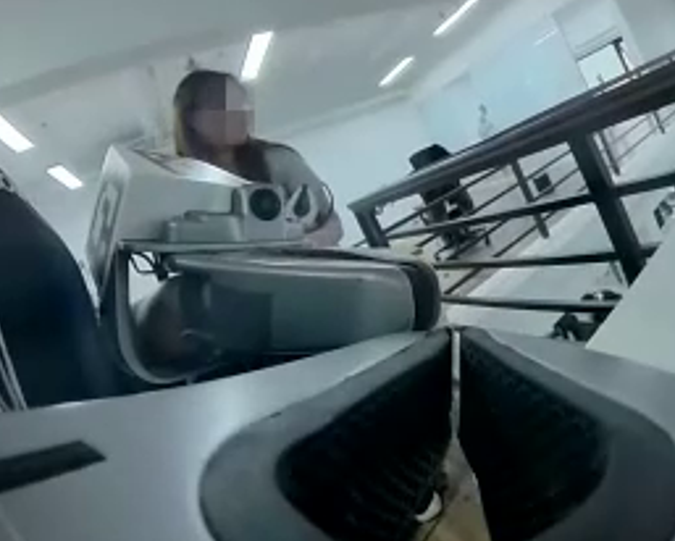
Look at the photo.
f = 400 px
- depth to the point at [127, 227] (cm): 18.1
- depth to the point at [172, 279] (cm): 18.6
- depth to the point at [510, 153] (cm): 105.8
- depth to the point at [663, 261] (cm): 46.4
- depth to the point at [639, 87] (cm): 60.1
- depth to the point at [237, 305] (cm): 18.3
